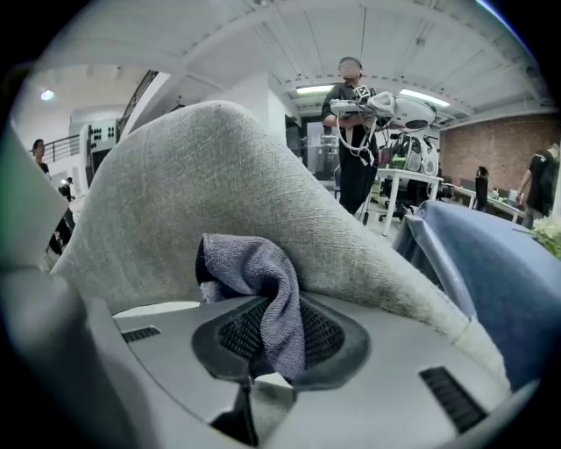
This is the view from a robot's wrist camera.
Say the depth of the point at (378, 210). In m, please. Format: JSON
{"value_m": 2.30}

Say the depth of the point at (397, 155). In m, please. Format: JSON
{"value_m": 1.05}

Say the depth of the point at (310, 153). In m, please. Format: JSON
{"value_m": 4.59}

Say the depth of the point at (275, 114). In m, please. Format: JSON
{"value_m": 2.36}

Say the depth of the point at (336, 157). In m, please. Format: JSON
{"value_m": 4.28}

